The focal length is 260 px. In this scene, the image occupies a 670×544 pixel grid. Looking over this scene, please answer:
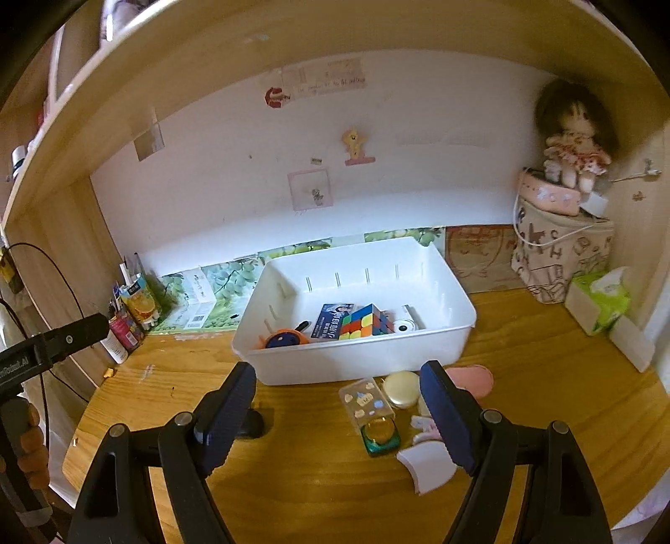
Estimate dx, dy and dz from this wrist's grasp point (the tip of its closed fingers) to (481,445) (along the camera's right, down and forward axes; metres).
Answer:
(0.044, 0.011, -0.067)

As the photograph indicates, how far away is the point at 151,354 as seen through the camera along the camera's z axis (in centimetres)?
45.5

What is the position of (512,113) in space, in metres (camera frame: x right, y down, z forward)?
(0.318, -0.331, 0.304)

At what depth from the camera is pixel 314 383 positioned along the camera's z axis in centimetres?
34.2

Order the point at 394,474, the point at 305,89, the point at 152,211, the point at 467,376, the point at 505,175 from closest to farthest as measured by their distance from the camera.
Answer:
the point at 394,474 → the point at 467,376 → the point at 305,89 → the point at 505,175 → the point at 152,211

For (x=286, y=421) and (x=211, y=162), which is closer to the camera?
(x=286, y=421)

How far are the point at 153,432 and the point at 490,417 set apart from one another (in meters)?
0.12

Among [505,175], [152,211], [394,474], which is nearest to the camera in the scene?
[394,474]

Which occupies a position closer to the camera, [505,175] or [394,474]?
[394,474]

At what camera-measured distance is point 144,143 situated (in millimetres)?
354

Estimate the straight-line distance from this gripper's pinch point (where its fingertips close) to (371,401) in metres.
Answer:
0.18

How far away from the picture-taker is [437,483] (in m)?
0.19

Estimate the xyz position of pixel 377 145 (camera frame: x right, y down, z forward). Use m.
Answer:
(0.065, -0.247, 0.376)

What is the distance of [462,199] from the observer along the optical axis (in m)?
0.42

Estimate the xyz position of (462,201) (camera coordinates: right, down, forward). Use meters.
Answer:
(0.230, -0.173, 0.420)

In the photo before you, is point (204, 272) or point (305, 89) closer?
point (305, 89)

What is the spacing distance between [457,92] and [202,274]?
635 mm

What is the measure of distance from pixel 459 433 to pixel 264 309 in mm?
387

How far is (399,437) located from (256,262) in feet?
1.35

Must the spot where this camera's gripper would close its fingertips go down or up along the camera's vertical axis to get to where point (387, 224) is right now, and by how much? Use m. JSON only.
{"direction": "up", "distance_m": 0.165}

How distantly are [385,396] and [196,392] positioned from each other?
30.0cm

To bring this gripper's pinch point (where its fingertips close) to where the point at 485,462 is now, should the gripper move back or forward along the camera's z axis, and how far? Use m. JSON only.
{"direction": "back", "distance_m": 0.076}

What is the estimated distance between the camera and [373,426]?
246mm

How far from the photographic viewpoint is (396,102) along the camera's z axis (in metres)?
0.33

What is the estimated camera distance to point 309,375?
0.33m

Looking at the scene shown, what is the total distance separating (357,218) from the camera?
0.46 m

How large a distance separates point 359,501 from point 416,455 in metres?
0.08
